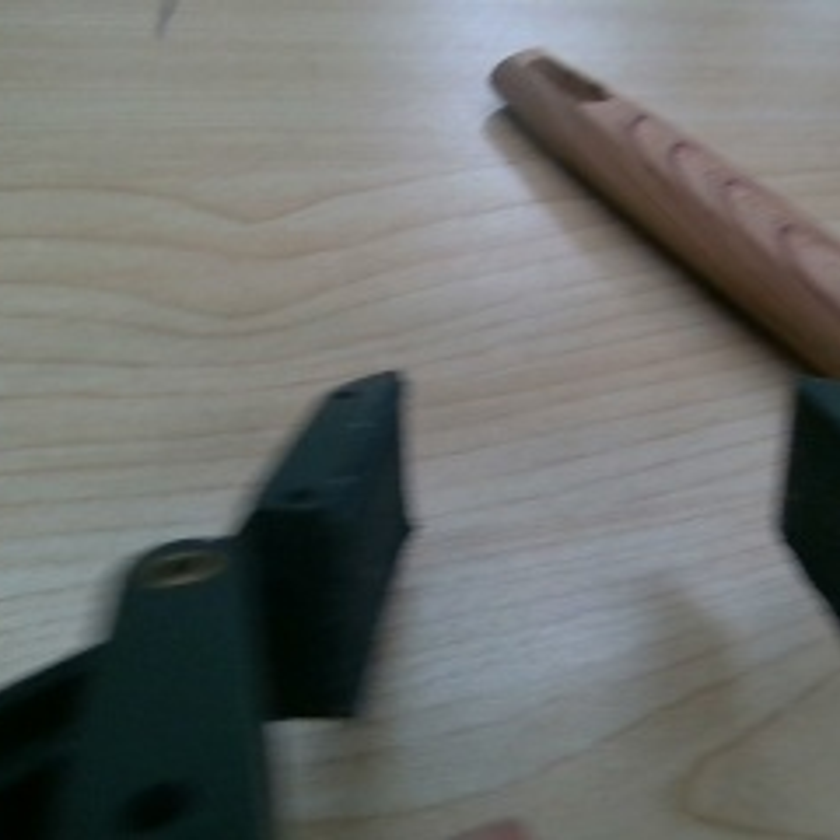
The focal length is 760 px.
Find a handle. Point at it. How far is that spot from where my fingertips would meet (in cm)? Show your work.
Where the fingertips would meet: at (586, 470), depth ≈ 11.4 cm
Handle: at (806, 288), depth ≈ 13.6 cm
Ahead = object depth − fingertip depth = 13.6 − 11.4 = 2.2 cm
Right of the fingertips ≈ 4.1 cm
Down from the fingertips ≈ -3.1 cm
Total distance = √(ahead² + right² + down²) = √(2.2² + 4.1² + (-3.1)²) = 5.6 cm
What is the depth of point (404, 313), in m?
0.143
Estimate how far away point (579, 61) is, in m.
0.195
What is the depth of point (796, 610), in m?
0.119
